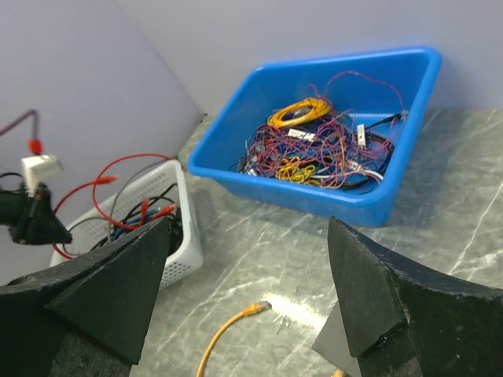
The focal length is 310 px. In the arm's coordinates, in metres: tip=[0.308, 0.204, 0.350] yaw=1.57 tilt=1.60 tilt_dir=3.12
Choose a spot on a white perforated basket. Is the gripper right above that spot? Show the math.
White perforated basket: pixel (185, 259)
Going straight down, the gripper lands at: (383, 366)
Gap right in the image ≈ -0.269 m
Gap up in the image ≈ 0.171 m
Image right, in the arm's axes = (cos(yaw), sin(yaw)) = (cos(1.57), sin(1.57)) = (0.001, 1.000)
Image up, in the arm's axes = (-sin(yaw), cos(yaw)) = (-1.000, 0.001)
Move = gap right × image right + gap up × image up = -0.269 × (0.001, 1.000) + 0.171 × (-1.000, 0.001) = (-0.171, -0.269) m
Target = tip + move = (0.308, 0.204) + (-0.171, -0.269) = (0.137, -0.065) m
Length of the move = √((-0.171)² + (-0.269)²) = 0.319 m
Lined up (within 0.02 m)? 0.319 ≥ 0.02, so no
